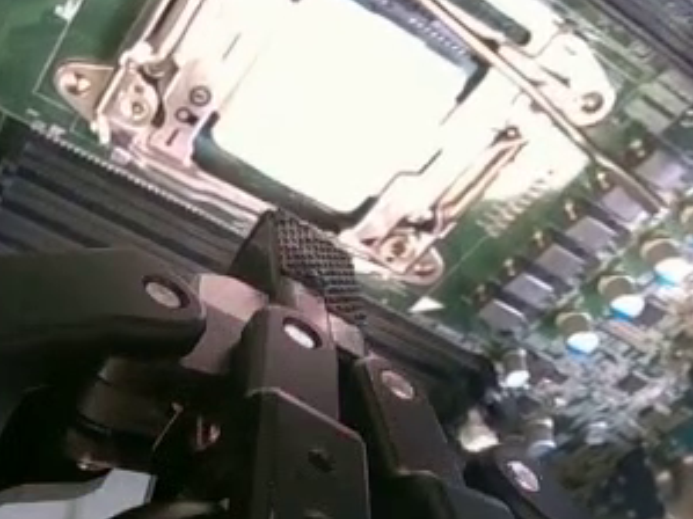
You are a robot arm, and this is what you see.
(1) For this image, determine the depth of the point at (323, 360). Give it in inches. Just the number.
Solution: 4.7
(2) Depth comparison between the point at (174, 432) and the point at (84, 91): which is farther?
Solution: point at (84, 91)
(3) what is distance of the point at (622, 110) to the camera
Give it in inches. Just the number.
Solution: 8.0
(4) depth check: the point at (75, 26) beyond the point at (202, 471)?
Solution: yes
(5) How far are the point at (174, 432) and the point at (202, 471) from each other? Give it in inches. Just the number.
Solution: 0.5
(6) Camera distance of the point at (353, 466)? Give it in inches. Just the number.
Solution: 3.7
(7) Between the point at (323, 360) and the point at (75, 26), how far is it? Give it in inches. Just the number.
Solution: 4.0
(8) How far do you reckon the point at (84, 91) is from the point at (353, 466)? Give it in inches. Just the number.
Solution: 5.0
